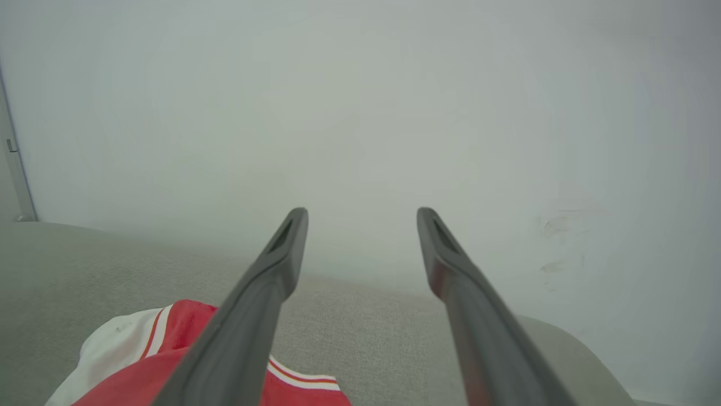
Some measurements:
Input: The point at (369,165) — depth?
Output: 566 mm.
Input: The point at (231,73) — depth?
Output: 567 mm.
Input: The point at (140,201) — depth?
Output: 687 mm.
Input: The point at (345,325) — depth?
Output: 351 mm.
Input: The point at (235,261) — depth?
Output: 475 mm.
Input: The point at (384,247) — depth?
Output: 606 mm.
